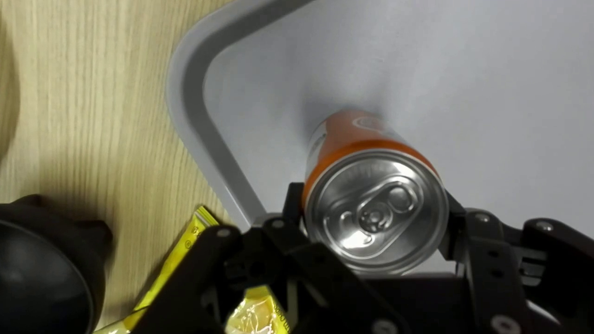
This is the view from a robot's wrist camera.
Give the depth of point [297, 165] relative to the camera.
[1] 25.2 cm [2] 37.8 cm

[1]

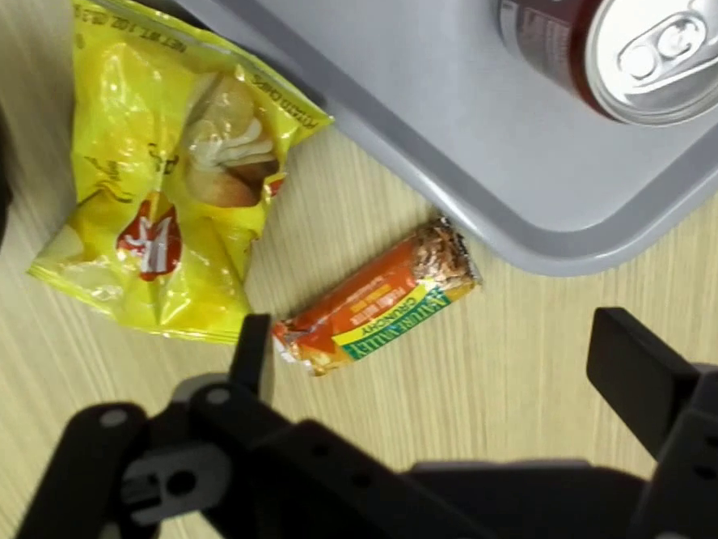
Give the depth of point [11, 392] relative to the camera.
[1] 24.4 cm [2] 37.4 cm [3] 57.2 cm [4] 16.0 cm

[2]

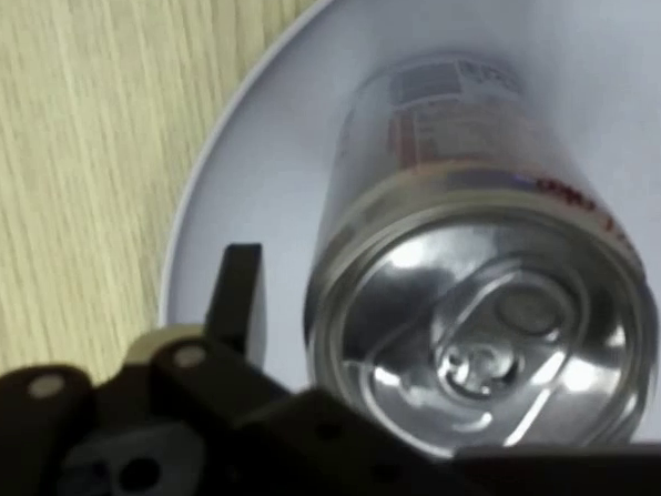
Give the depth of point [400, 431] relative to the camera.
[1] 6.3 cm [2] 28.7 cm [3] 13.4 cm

[3]

